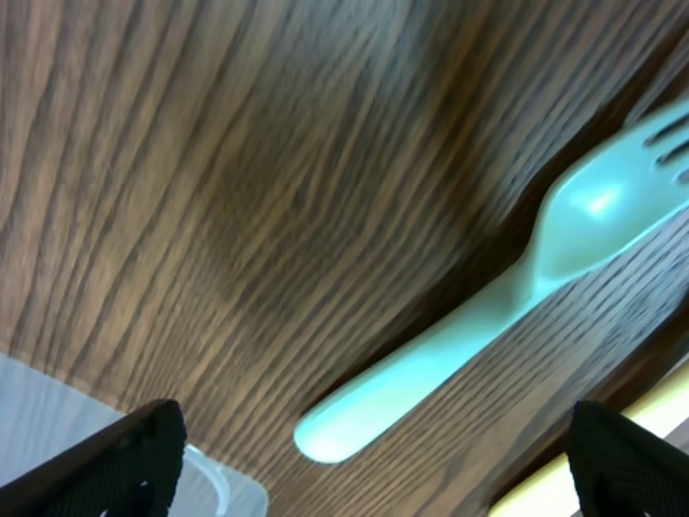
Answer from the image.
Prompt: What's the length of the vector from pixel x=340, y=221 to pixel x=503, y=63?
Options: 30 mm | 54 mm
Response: 54 mm

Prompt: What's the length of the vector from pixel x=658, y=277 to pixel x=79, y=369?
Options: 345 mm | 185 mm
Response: 185 mm

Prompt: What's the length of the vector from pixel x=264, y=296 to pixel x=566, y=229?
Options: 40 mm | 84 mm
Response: 84 mm

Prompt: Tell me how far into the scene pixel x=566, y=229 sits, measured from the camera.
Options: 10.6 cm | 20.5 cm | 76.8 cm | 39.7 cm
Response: 10.6 cm

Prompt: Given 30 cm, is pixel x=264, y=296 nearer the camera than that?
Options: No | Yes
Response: Yes

